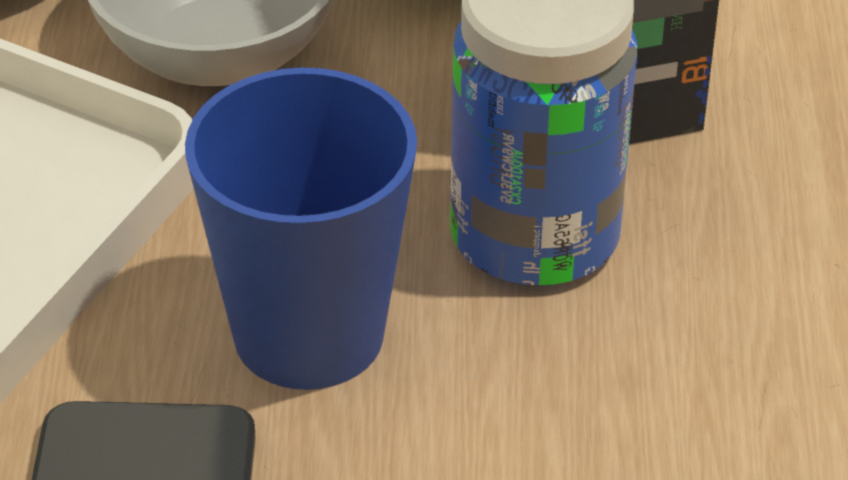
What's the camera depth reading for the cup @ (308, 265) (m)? Around 0.721 metres.
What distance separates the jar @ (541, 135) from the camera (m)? Around 0.753 metres.
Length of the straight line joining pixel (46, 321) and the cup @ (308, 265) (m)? Around 0.109 metres.
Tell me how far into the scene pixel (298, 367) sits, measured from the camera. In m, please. Around 0.764 metres.
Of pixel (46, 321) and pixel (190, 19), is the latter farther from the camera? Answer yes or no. Yes.
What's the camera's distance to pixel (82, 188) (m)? Around 0.839 metres.
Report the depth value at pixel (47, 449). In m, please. Around 0.743 metres.
